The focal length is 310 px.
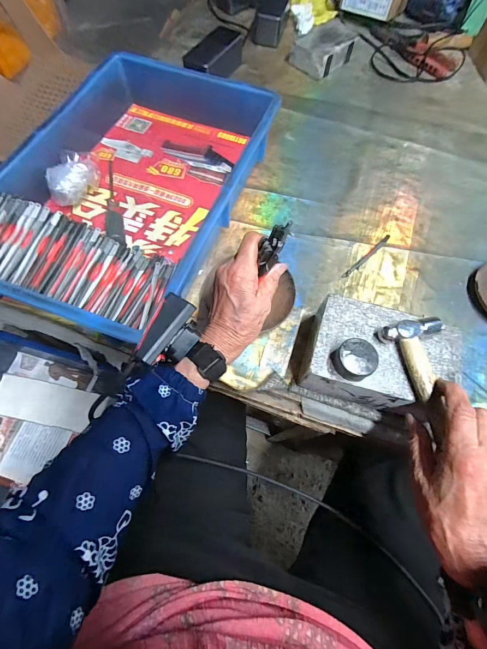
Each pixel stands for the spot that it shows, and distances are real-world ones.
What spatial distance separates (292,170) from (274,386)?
1.189 ft

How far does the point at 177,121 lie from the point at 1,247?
1.191 ft

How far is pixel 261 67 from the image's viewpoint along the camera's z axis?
24.28 inches

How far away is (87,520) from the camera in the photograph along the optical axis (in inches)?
8.81

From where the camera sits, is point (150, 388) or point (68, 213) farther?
point (68, 213)

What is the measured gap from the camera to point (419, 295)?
419mm

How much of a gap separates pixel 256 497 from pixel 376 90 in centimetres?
93.9

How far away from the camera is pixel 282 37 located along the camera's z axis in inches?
26.21

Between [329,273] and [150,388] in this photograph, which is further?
[329,273]

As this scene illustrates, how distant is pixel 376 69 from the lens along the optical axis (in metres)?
0.638

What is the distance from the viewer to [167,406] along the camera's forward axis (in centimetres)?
26.1

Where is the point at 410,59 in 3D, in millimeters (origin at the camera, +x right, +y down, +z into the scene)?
(339, -538, 631)

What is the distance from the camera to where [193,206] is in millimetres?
462

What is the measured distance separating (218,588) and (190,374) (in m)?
0.203

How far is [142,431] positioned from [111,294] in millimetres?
191

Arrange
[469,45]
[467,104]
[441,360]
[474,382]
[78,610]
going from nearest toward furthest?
[78,610] → [441,360] → [474,382] → [467,104] → [469,45]

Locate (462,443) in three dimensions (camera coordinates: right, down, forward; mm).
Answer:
(167, 91, 237)

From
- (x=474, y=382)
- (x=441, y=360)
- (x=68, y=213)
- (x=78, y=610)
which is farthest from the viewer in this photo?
(x=68, y=213)

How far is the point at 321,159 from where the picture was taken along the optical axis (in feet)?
1.708

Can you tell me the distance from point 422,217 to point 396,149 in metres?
0.146

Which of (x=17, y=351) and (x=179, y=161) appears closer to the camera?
(x=179, y=161)

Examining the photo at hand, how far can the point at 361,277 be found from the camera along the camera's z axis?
42.4cm

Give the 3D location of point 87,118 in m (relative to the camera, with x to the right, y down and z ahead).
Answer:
(-0.244, -0.322, 0.485)
